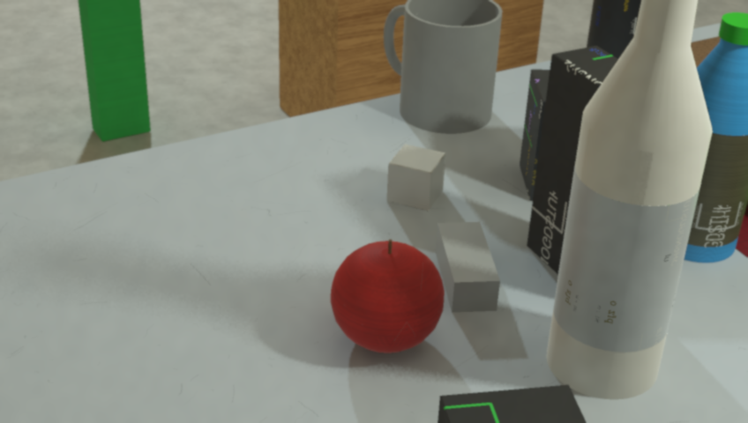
<question>Please report the distance between the lens and the block at (467,267). Answer in meters.</question>
<answer>Approximately 0.802 metres.</answer>
<question>Please report the distance between the lens and the mug at (446,63). Answer in meters.</question>
<answer>Approximately 0.997 metres.</answer>
<question>Please report the distance between the lens and the cube at (415,177). Answer in meters.</question>
<answer>Approximately 0.905 metres.</answer>
<question>Please report the distance between the lens and the point at (431,367). Answer in meters.</question>
<answer>Approximately 0.748 metres.</answer>
